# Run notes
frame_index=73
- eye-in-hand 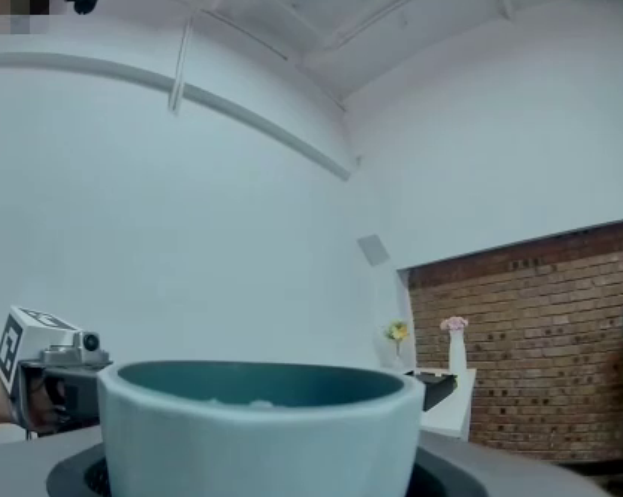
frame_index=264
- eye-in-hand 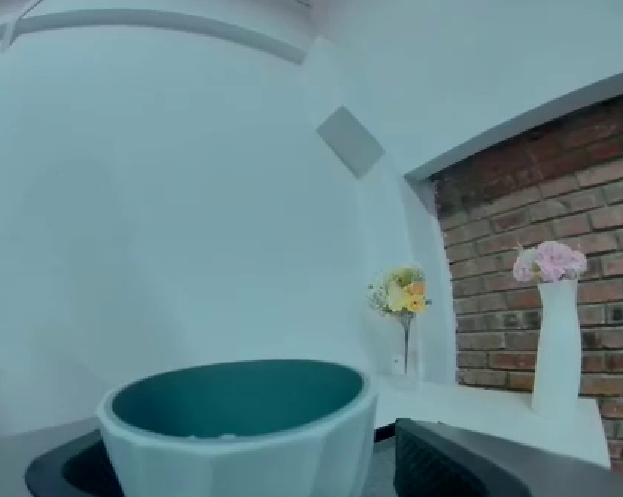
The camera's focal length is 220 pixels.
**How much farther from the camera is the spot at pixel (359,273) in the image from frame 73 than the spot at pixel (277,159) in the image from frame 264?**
0.78 m.

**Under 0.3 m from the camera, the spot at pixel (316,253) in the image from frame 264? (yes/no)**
No.

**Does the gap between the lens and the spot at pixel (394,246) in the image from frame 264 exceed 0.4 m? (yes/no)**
Yes.

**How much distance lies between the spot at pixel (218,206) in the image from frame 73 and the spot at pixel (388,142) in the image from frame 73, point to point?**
About 1.48 m.

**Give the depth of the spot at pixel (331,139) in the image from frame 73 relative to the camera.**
About 1.64 m.

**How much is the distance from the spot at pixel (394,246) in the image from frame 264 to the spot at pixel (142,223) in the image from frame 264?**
About 0.69 m.

